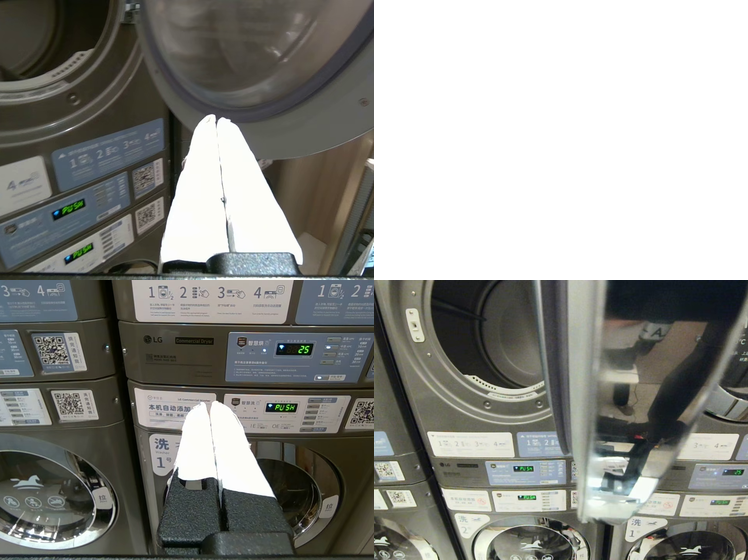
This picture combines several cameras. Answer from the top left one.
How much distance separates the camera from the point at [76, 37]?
0.880 m
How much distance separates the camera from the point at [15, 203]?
0.477 m
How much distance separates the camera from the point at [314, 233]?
1.891 m
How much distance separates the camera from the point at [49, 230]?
0.541 m
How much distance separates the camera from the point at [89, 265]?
0.648 m
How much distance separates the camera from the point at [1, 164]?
0.443 m
